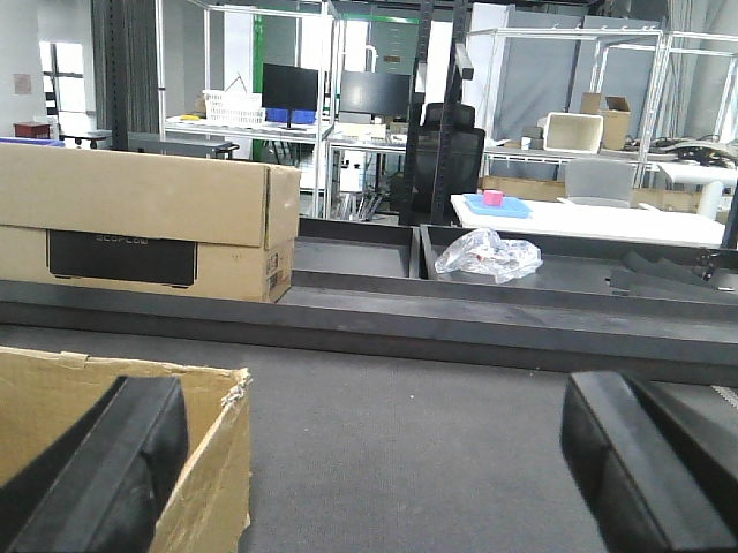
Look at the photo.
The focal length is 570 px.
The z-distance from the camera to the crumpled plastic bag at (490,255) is 1.682 meters.
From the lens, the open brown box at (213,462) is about 0.397 meters away.
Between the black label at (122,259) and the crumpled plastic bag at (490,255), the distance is 1.063 meters.
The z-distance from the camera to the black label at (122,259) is 0.947 meters.
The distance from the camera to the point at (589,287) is 1.549 meters.
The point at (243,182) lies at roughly 0.904 meters from the camera.
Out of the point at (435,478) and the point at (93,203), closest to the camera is the point at (435,478).
